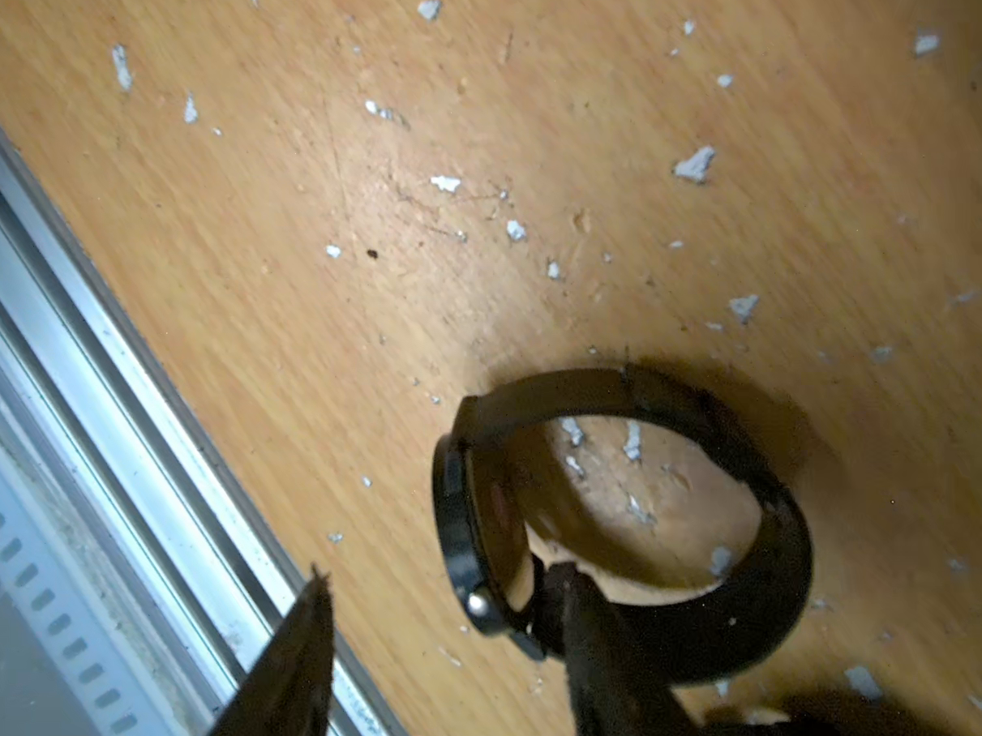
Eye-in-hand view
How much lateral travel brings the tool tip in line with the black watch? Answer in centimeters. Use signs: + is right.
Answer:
5.7
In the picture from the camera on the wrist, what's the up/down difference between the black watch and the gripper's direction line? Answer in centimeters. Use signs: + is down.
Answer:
2.3
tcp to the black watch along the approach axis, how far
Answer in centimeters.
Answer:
1.1
